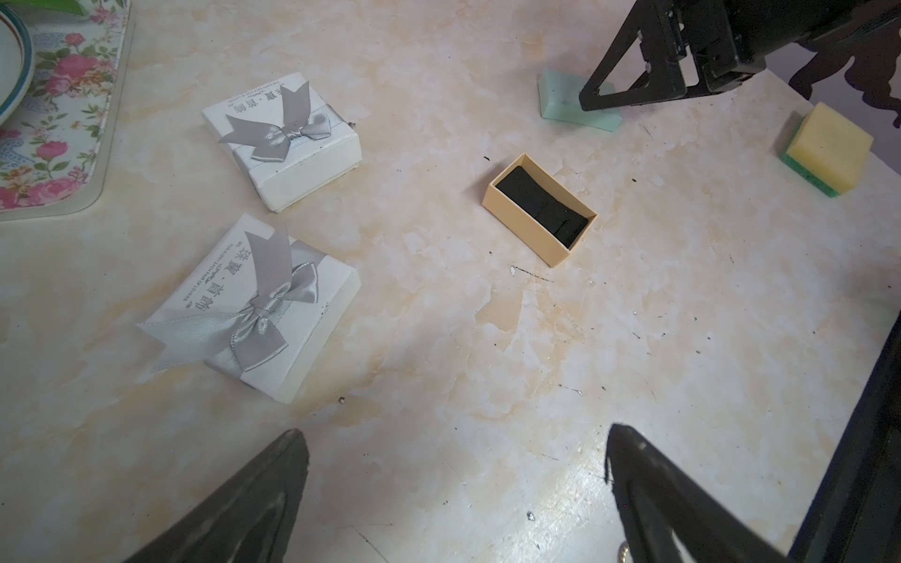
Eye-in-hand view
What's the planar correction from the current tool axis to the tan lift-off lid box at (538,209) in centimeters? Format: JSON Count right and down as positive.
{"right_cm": 7, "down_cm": -1}
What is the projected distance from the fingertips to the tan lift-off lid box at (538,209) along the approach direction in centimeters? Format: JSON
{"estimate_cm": 18}
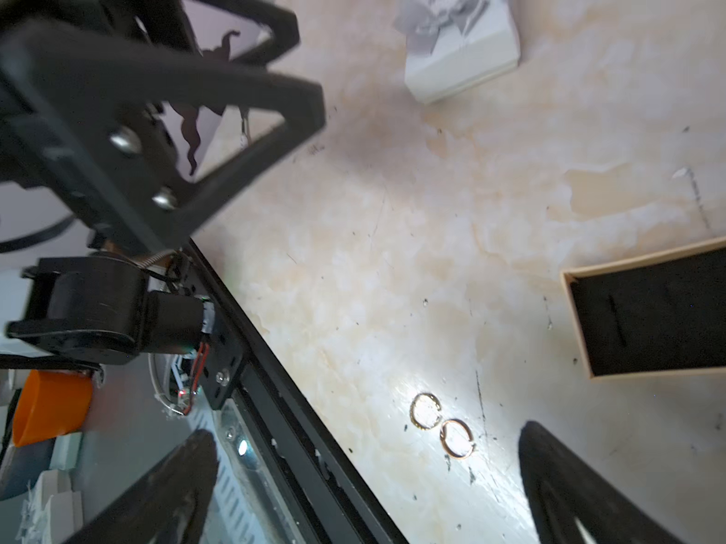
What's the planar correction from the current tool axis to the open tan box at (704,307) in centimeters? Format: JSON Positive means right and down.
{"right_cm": 14, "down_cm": -2}
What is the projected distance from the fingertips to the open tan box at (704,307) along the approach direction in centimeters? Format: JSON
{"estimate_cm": 4}
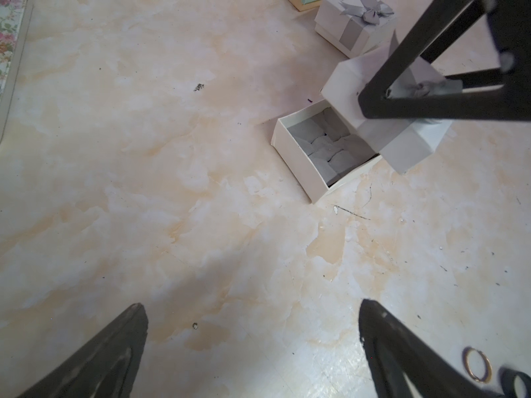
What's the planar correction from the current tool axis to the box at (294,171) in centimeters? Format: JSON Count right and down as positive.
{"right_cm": 4, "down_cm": -1}
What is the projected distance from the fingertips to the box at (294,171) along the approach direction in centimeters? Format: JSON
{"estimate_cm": 13}
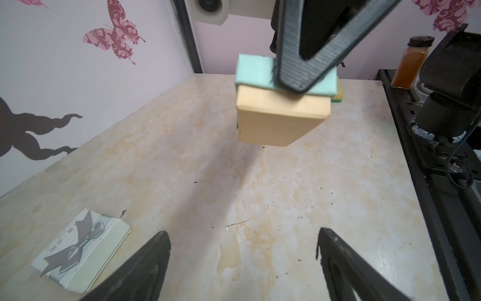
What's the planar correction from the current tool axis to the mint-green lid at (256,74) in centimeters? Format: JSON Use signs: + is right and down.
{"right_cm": 1, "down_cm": -8}
